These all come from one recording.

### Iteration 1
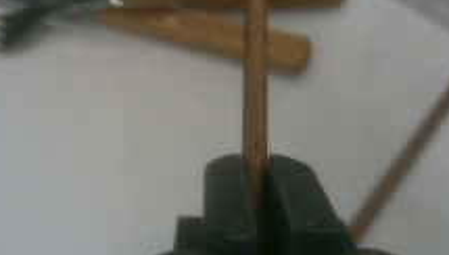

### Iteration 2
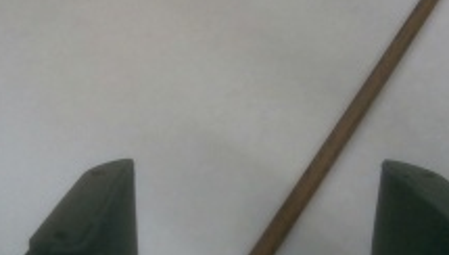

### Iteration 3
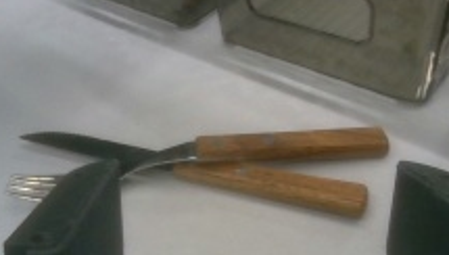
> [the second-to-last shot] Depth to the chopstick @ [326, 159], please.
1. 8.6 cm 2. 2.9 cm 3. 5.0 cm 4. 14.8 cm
4.
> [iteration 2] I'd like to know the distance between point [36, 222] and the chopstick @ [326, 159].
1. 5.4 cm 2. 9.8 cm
2.
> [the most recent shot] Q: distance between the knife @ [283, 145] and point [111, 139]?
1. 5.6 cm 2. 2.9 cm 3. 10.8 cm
3.
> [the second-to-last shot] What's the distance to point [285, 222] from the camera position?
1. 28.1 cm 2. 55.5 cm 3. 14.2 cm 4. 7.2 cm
3.
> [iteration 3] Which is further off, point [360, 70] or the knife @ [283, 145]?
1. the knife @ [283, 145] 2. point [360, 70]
2.
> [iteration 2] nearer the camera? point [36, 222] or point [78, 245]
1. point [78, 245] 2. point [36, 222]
1.
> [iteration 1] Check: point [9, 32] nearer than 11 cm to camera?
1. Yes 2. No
2.
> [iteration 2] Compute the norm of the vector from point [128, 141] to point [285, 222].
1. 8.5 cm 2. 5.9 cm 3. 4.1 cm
2.
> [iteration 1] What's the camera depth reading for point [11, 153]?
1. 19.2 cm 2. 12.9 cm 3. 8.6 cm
1.
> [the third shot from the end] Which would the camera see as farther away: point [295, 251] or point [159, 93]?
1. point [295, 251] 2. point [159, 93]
2.
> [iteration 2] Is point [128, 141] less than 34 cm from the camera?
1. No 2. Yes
2.
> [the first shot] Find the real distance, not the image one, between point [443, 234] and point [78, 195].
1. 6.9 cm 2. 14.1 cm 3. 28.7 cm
2.
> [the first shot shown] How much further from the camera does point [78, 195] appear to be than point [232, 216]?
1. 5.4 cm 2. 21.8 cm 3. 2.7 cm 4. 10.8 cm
4.
